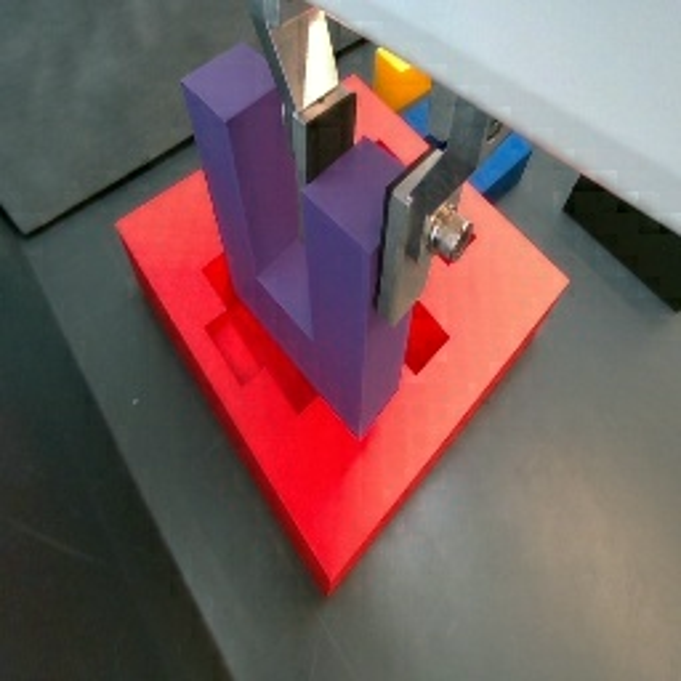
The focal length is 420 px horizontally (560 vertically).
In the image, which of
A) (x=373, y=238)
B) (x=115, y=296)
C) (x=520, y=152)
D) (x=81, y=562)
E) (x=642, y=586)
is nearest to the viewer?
(x=373, y=238)

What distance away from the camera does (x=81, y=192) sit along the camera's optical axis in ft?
1.176

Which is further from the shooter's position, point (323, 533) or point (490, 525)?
point (490, 525)

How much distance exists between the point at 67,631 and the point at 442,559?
20.3cm

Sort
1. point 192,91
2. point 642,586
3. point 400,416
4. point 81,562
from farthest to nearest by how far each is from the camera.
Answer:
point 642,586 > point 400,416 > point 81,562 > point 192,91

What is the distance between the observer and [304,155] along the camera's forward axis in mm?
131

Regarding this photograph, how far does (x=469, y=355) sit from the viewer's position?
0.264 m

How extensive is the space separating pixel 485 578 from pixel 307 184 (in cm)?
22.1

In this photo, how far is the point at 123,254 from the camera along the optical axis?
1.132 ft

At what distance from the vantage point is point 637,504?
0.287 m

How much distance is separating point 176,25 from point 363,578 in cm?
38.9

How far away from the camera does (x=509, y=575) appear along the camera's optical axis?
26.2 centimetres

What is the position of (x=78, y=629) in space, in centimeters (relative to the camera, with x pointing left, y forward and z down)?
(9.8, 16.0, 8.3)

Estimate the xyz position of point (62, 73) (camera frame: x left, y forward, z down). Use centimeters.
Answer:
(22.3, 34.0, -16.8)

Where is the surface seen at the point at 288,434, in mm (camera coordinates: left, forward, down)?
(25, 234, 39)

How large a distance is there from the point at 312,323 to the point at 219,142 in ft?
0.212

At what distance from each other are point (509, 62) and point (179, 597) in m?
0.246

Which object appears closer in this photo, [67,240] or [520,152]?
[67,240]

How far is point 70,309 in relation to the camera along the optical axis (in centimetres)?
32.0

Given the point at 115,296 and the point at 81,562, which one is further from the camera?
the point at 115,296

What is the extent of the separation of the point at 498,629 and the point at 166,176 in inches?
14.94

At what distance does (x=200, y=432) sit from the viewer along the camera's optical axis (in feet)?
0.939

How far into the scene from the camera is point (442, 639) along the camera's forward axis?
0.805 feet
